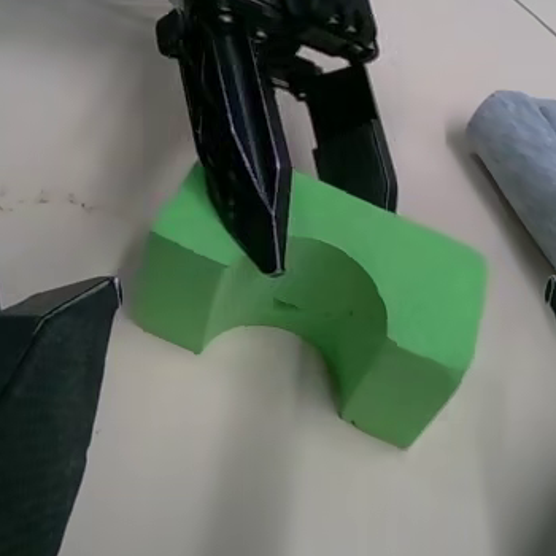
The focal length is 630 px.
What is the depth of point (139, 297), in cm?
18.5
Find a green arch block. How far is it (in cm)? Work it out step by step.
Position in the image: (378, 289)
Edge pixels: (158, 219), (468, 363)
Span in pixels = √((468 − 158)² + (363 − 219)²) = 342 px
True span ≈ 8.9 cm
Distance from the camera = focal length × true span / span in pixels = 630 × 8.9 / 342 = 16.4 cm
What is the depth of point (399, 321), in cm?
16.4
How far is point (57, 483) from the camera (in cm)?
7.5
